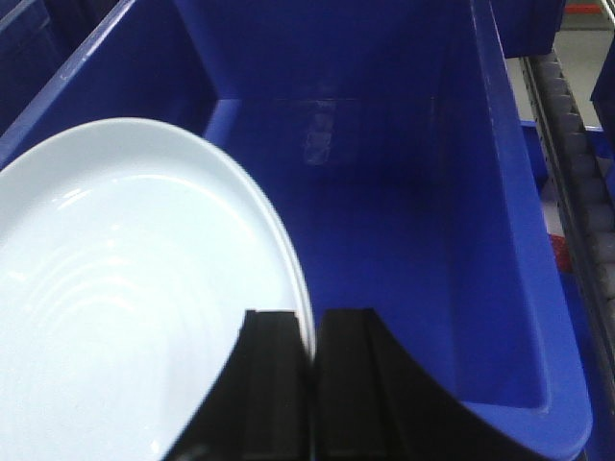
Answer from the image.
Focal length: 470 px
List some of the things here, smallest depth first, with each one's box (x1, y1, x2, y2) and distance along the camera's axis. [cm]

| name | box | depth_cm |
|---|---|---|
| blue plastic bin | [0, 0, 68, 133] | 51.4 |
| blue plastic bin | [591, 39, 615, 150] | 54.4 |
| blue plastic bin | [0, 0, 591, 460] | 55.5 |
| blue plastic bin | [491, 0, 566, 58] | 57.3 |

